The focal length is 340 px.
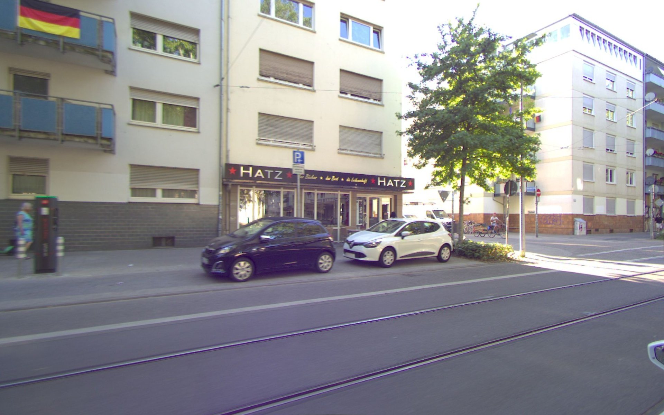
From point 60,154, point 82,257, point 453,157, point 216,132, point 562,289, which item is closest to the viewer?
point 562,289

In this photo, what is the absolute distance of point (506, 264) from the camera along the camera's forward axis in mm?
11011

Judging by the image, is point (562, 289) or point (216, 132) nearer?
point (562, 289)

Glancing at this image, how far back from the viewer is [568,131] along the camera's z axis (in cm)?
2796

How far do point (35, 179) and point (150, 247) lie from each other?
417cm

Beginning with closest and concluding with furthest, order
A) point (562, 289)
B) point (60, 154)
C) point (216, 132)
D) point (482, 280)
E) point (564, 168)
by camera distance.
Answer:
point (562, 289) → point (482, 280) → point (60, 154) → point (216, 132) → point (564, 168)

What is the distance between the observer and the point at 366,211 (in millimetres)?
18211

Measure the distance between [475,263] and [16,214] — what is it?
14.1 metres

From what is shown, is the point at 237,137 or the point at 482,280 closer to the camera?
the point at 482,280

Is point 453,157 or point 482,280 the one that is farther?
point 453,157

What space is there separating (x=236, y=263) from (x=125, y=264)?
3753mm

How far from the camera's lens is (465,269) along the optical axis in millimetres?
9619

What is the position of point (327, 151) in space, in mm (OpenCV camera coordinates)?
(-352, -2741, 16772)

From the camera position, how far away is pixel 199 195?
45.3ft

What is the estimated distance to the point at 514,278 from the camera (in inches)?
324

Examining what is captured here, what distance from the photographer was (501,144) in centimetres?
1270

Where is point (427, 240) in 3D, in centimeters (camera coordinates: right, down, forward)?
(314, 98, 1146)

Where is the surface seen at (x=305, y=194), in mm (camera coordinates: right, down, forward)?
(-1887, -982, 22236)

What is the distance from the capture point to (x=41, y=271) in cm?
813

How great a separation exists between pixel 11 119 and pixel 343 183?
40.6 ft

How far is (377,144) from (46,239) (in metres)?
14.3

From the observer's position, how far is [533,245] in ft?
56.5

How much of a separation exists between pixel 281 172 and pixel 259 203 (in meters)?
6.23
